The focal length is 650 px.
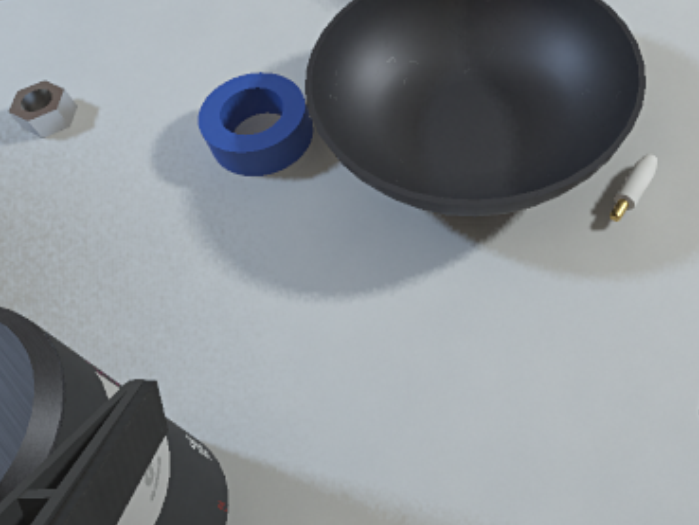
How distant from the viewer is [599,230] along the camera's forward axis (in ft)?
0.947

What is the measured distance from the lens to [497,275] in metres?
0.286

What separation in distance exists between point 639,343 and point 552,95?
0.461ft

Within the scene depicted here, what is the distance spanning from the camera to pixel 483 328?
27.5cm

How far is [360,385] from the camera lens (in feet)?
0.894

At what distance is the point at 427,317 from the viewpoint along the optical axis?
28.2 centimetres

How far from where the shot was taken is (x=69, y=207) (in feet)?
1.139

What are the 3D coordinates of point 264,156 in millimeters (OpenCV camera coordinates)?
(-40, -52, 326)

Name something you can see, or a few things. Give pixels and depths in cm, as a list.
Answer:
- bowl [474, 86]: 34.1 cm
- nut [46, 118]: 36.6 cm
- plug [633, 186]: 28.5 cm

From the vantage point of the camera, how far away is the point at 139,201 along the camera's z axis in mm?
342

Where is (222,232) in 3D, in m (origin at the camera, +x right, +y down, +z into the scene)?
(-0.059, -0.015, 0.324)

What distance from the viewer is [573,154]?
0.298 metres
